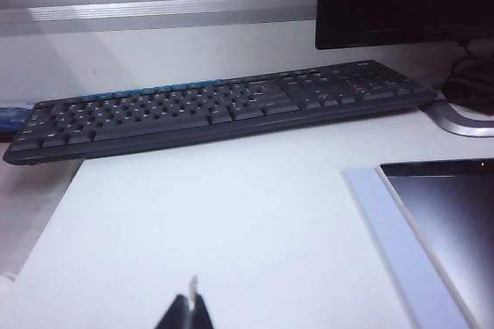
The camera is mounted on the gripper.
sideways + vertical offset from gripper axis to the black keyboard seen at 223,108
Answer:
Left by 0.001 meters, then down by 0.082 meters.
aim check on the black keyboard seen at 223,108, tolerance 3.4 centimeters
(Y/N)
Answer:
N.
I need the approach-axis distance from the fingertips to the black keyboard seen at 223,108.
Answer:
0.312 meters.
